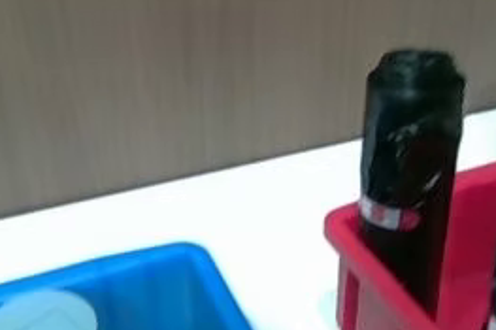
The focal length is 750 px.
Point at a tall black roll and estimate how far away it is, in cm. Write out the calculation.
Position in the image: (415, 85)
Edge pixels: (363, 177), (452, 183)
Size in pixels = sqrt((452 - 363)^2 + (183 - 177)^2) = 89 px
True size: about 3.8 cm
Distance from the camera = focal length * true size / size in pixels = 750 * 3.8 / 89 = 32.0 cm
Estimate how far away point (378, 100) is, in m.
0.31
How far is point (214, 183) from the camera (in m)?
0.53
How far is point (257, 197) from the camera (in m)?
0.52
